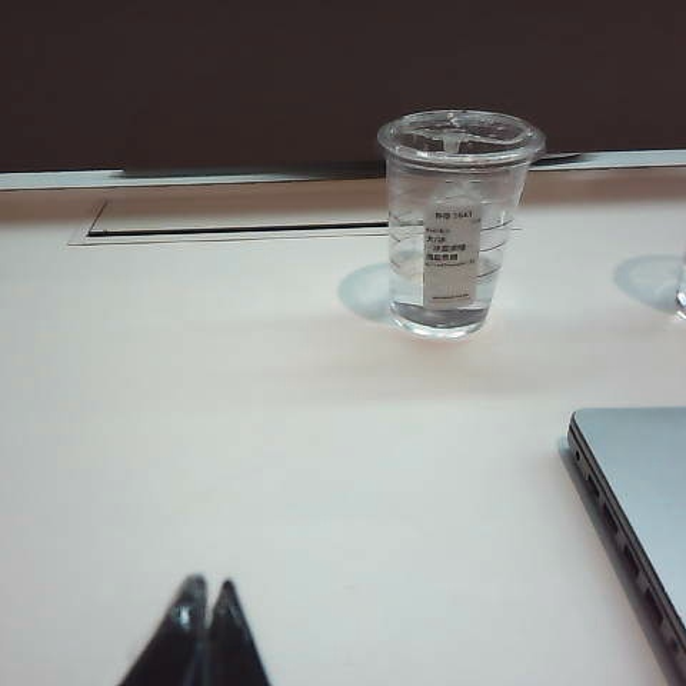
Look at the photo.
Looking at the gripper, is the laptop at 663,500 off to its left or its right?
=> My answer: right.
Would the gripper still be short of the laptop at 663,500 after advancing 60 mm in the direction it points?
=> yep
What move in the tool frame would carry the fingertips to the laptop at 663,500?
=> It's 172 mm to the right, 112 mm down and 147 mm forward.
